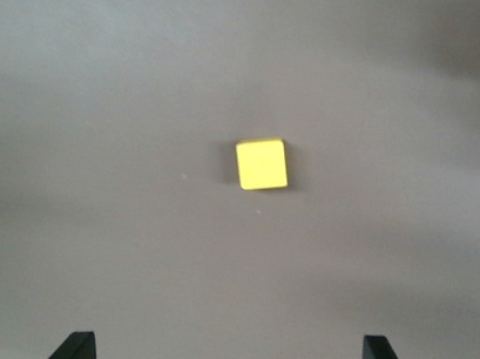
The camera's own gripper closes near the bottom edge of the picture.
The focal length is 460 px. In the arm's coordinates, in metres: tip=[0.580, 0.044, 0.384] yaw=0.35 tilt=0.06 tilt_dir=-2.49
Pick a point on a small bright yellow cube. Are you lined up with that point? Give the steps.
Small bright yellow cube: at (262, 161)
Spot straight below the gripper: (268, 189)
Error right in the image ≈ -0.004 m
Error up in the image ≈ 0.038 m
Image right, in the arm's axes = (cos(yaw), sin(yaw)) = (cos(0.35), sin(0.35)) = (0.939, 0.343)
Image up, in the arm's axes = (-sin(yaw), cos(yaw)) = (-0.343, 0.939)
Move = error right * image right + error up * image up = -0.004 * (0.939, 0.343) + 0.038 * (-0.343, 0.939) = (-0.017, 0.034) m
Goal = tip + move = (0.580, 0.044) + (-0.017, 0.034) = (0.563, 0.078) m
Length of the move = sqrt((-0.017)^2 + 0.034^2) = 0.038 m
Lined up (within 0.02 m)? 0.038 >= 0.02, so no
